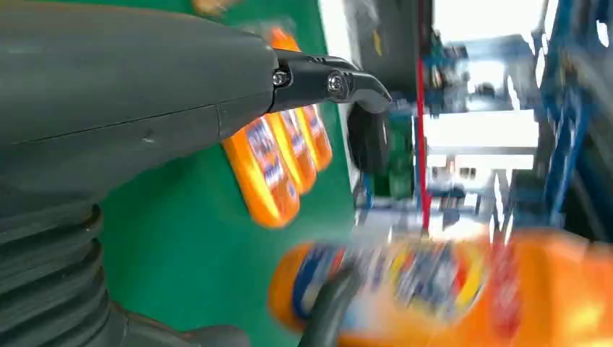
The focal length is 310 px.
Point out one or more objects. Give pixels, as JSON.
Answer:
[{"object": "raised bottle", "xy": [463, 290]}]

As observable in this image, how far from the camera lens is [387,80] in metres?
1.044
